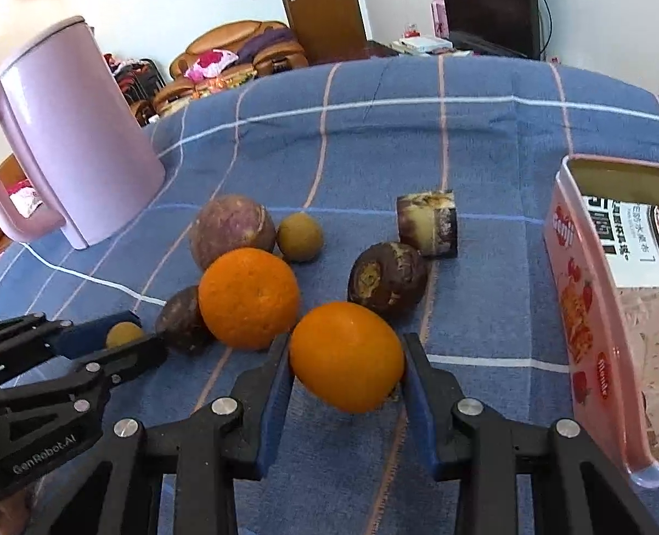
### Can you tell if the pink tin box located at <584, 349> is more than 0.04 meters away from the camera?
yes

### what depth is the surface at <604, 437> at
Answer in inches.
2.8 inches, roughly.

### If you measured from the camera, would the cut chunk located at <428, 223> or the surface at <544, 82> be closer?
The cut chunk located at <428, 223> is closer to the camera.

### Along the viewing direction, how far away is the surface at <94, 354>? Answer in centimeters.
Approximately 13.5 centimeters.

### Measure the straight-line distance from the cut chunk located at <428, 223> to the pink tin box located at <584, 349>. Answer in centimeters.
Around 9.1 centimeters, point to point.

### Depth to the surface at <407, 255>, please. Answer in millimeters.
The depth is 136 millimeters.

